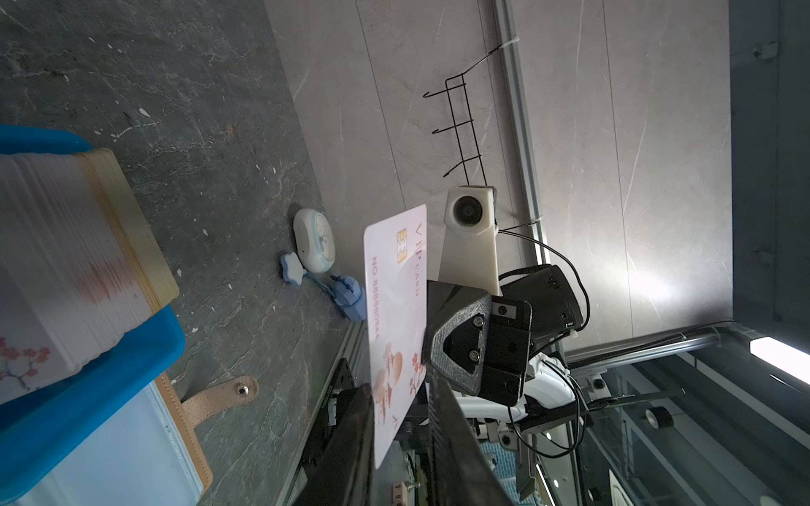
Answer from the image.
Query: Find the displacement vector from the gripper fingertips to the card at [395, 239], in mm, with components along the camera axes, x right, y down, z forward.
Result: (-3, -51, 6)
